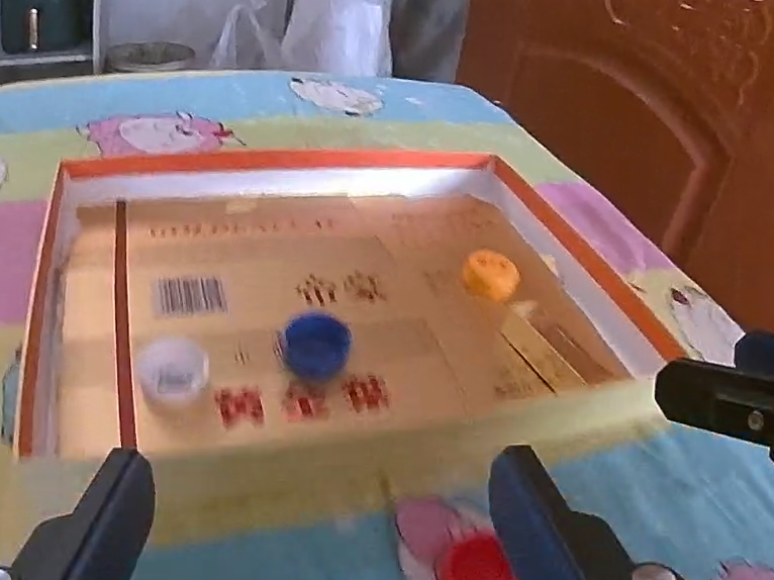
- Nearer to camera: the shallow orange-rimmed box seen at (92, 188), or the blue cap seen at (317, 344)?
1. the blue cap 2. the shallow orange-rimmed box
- 1.
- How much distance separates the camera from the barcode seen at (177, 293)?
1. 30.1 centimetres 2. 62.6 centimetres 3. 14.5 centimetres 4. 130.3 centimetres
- 1.
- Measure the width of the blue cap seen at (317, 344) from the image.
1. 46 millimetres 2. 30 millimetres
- 2.
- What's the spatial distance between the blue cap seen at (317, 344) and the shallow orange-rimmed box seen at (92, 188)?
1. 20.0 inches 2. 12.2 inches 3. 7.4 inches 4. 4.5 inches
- 3.
